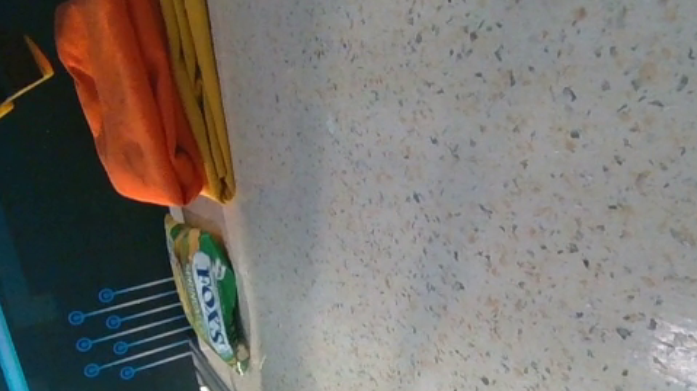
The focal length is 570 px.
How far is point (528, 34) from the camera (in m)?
0.156
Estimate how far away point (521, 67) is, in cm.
16.1
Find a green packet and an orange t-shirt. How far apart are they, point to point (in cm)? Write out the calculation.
Green packet: pixel (207, 297), depth ~ 51.4 cm
Orange t-shirt: pixel (127, 64), depth ~ 36.7 cm
Gap across the image ~ 16.1 cm
Depth gap = 51.4 - 36.7 = 14.7 cm
Distance = sqrt(gap across the image**2 + depth gap**2) = sqrt(16.1**2 + 14.7**2) = 21.8 cm
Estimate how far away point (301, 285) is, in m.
0.353
